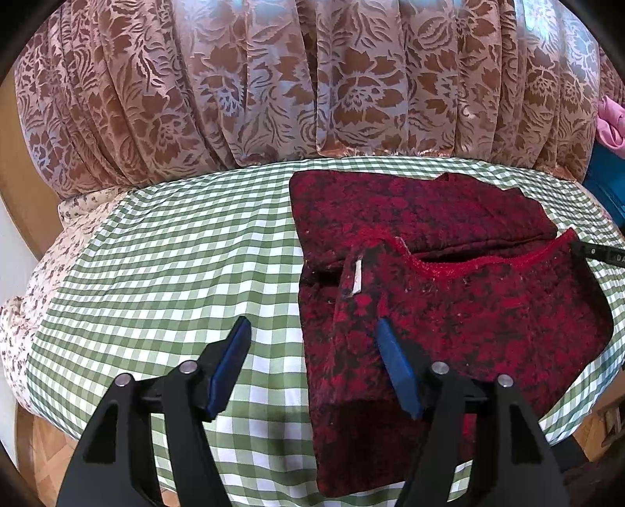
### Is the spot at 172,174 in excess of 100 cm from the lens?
No.

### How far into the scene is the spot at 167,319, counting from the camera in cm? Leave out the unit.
23.6

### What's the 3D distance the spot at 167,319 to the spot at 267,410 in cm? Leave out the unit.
15.9

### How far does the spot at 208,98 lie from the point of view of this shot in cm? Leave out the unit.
35.8

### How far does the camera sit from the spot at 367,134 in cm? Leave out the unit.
49.1

